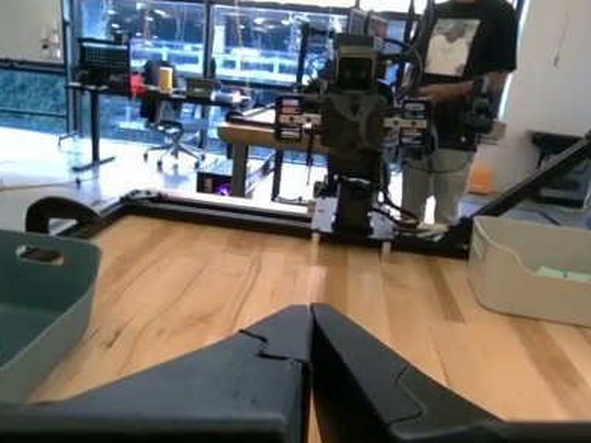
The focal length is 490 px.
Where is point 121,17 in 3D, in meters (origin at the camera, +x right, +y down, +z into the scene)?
(-1.479, -1.731, 4.114)

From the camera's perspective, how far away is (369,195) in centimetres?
75.4

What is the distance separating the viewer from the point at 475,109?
193.8 centimetres

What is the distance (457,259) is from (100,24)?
4259 mm

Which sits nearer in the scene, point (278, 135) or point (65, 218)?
point (278, 135)

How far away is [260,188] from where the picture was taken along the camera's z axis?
305.5cm

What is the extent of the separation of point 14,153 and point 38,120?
37.7 cm

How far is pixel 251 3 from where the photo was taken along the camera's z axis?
4.020m

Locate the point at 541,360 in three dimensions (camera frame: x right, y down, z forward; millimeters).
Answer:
(242, 137, 492)

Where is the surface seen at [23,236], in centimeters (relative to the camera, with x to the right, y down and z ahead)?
(-25.6, 1.4, 44.2)

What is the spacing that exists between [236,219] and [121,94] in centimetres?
365.9

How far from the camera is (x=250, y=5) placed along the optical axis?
4021 mm

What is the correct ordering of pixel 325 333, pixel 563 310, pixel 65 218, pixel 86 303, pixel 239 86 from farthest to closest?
pixel 239 86
pixel 65 218
pixel 563 310
pixel 86 303
pixel 325 333

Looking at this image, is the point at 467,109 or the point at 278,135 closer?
the point at 278,135

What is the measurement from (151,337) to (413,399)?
0.418 metres

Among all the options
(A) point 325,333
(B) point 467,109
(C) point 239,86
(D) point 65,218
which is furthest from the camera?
(C) point 239,86

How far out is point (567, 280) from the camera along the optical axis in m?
0.560

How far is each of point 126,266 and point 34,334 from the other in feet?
0.589

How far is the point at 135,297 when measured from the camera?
521mm

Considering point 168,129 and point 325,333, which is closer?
point 325,333

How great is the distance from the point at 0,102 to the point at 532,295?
4.986 meters

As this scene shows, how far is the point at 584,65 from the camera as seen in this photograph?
4127 millimetres

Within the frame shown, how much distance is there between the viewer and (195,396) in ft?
0.196
